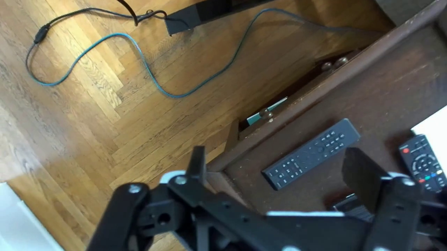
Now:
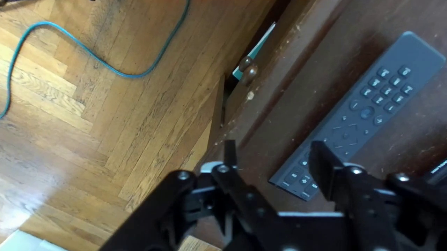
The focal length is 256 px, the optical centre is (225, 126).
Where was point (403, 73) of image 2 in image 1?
[341, 136]
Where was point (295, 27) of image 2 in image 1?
[300, 98]
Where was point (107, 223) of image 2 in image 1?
[86, 206]
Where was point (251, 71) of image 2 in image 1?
[269, 114]
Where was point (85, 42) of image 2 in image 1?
[146, 58]
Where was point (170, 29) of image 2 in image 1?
[211, 73]
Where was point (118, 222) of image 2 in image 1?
[96, 208]
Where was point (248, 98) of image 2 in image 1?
[269, 121]
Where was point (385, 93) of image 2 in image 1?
[331, 143]
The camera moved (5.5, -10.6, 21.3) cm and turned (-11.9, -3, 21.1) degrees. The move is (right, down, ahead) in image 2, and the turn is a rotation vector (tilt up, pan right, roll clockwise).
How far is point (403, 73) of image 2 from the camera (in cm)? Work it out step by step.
In image 1: (341, 136)
Lens distortion: small
Corrected for the turn = (341, 136) rotated by (11.9, 3, -21.1) degrees = (347, 35)
Parallax in x = 347 − 403 = -56 px
Pixels from centre = 347 − 225 = 122 px
Depth = (focal length × move right − pixels from centre × move ahead) ÷ parallax = (256 × 5.5 − 122 × 21.3) ÷ (-56) = (1408 − 2598.6) ÷ (-56) = -1190.6 ÷ (-56) = 21.3 cm
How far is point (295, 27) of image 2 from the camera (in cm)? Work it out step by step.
In image 1: (300, 98)
Lens distortion: small
Corrected for the turn = (300, 98) rotated by (11.9, 3, -21.1) degrees = (293, 12)
Parallax in y = 12 − 27 = -15 px
Pixels from centre = 12 − 126 = -114 px
Depth = (focal length × move down − pixels from centre × move ahead) ÷ parallax = (256 × (-10.6) − (-114) × 21.3) ÷ (-15) = (-2713.6 − (-2428.2)) ÷ (-15) = -285.4 ÷ (-15) = 19.0 cm
